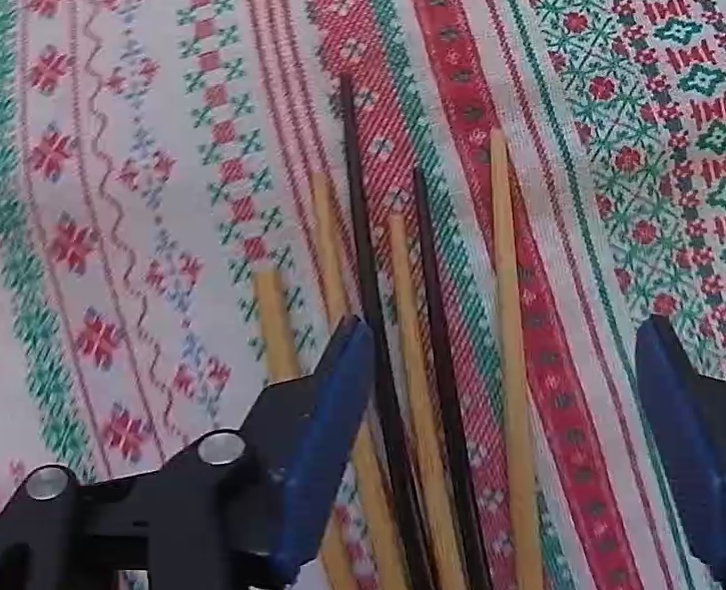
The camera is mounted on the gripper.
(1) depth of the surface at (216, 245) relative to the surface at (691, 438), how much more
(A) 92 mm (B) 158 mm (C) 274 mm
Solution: A
